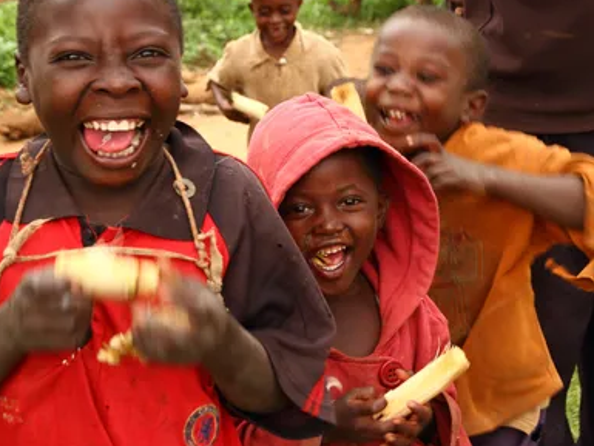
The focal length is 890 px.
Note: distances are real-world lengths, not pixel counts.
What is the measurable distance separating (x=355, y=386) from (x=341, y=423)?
0.35ft

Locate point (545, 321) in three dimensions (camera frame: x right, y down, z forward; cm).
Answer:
(62, 25, 226)

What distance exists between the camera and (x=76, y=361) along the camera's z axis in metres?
1.24

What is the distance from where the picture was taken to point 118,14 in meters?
1.19

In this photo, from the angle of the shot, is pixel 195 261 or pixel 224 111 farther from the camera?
pixel 224 111

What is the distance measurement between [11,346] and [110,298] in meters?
0.16

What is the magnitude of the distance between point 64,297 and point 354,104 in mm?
1202

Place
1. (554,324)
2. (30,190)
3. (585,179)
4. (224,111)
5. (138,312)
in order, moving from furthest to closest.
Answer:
1. (224,111)
2. (554,324)
3. (585,179)
4. (30,190)
5. (138,312)

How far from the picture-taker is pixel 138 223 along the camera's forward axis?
48.5 inches

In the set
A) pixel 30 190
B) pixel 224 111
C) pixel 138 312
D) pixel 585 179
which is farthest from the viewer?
pixel 224 111

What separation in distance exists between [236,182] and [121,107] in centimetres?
21

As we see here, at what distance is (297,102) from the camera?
186 cm

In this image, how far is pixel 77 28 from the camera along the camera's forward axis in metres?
1.18

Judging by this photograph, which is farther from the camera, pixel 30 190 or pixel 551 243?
pixel 551 243

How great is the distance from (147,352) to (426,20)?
1182mm

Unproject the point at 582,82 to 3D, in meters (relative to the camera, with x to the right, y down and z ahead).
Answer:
(0.67, -0.33, 2.11)

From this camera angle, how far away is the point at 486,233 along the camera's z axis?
1.98 meters

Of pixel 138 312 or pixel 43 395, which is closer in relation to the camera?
pixel 138 312

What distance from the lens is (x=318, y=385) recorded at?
1334mm

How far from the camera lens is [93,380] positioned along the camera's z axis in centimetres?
125

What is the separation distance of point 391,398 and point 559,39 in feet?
3.16

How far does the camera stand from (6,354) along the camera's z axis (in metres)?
1.12

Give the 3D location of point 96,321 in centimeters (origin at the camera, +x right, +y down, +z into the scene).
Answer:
(-28, 14, 124)
